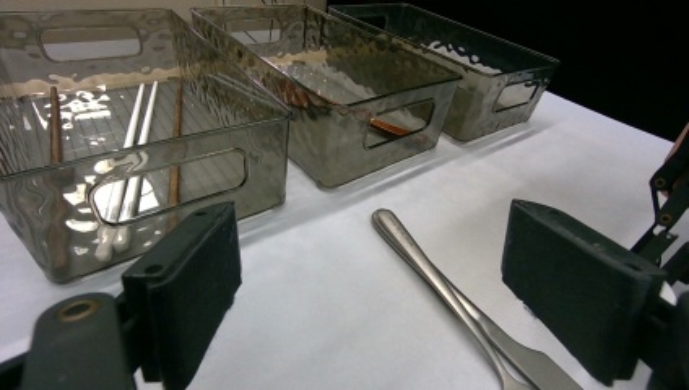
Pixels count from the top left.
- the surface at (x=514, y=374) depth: 190 millimetres.
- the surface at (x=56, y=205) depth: 169 millimetres.
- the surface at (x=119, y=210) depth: 234 millimetres.
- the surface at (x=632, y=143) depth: 447 millimetres.
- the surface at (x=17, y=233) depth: 171 millimetres.
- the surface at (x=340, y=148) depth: 268 millimetres.
